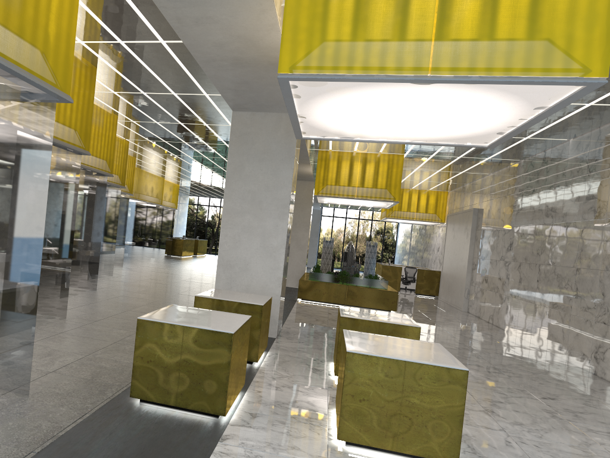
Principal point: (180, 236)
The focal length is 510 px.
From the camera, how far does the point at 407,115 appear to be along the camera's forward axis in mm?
6681

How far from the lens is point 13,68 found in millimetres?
5405

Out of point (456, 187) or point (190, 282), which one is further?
point (456, 187)

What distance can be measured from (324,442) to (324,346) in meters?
5.82

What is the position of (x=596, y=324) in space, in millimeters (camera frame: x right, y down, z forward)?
(9609, 2035, 11778)

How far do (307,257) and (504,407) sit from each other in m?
17.6

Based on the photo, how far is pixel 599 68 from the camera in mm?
4763

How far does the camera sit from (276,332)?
12.1 m

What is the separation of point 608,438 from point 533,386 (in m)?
2.71

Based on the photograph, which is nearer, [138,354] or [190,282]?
[138,354]

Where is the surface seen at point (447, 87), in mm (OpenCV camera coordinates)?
(2832, -1588, 5409)

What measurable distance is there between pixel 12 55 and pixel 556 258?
15301 mm

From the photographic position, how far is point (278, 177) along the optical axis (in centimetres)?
1216

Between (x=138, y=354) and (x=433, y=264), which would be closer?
(x=138, y=354)

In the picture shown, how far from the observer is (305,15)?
5518 millimetres

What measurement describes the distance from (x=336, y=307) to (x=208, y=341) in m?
14.0

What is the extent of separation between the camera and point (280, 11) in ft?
23.3

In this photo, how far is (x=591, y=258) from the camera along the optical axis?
40.3 feet

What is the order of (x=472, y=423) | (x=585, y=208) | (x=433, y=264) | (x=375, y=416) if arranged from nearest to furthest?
(x=375, y=416) < (x=472, y=423) < (x=585, y=208) < (x=433, y=264)

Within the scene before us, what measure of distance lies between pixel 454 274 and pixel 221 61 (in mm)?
20386

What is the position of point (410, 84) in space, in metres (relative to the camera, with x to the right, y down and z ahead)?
(2.46, -1.63, 5.45)

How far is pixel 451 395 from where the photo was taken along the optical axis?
5.61 m

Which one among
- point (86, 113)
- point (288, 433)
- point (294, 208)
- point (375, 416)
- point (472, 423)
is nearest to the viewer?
point (375, 416)
